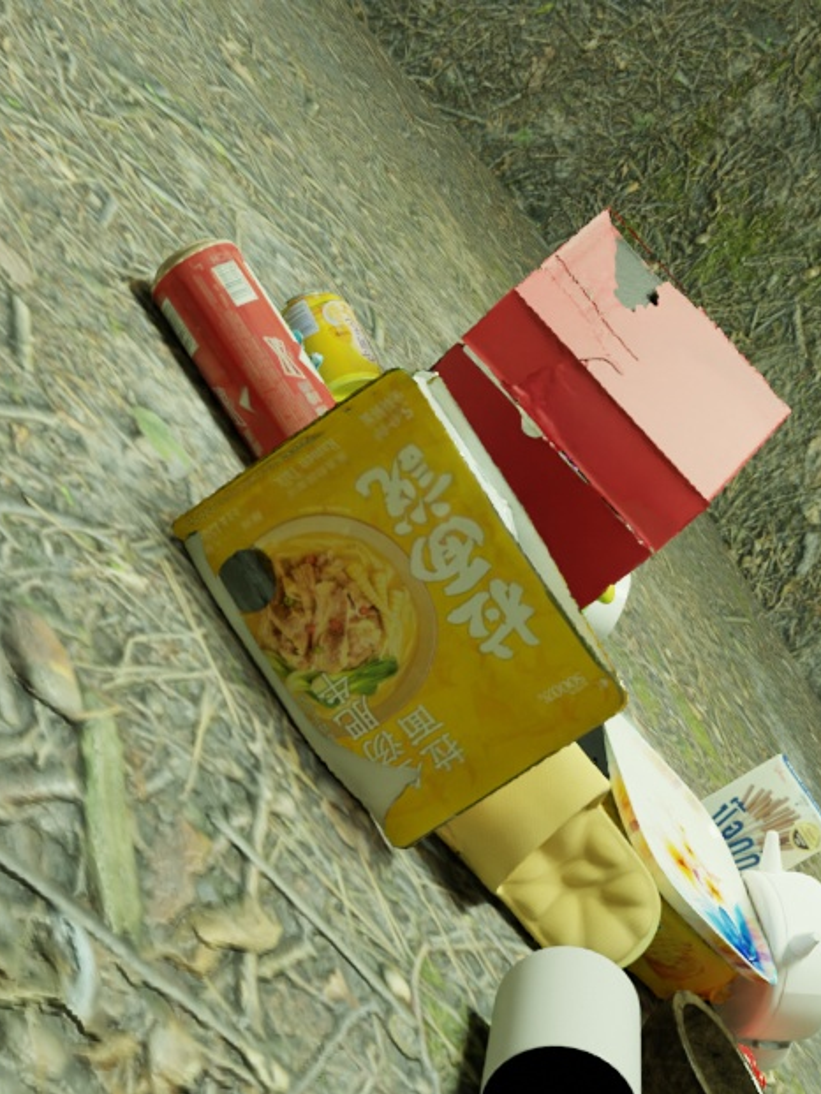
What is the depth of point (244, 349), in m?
1.05
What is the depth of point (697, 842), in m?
1.13
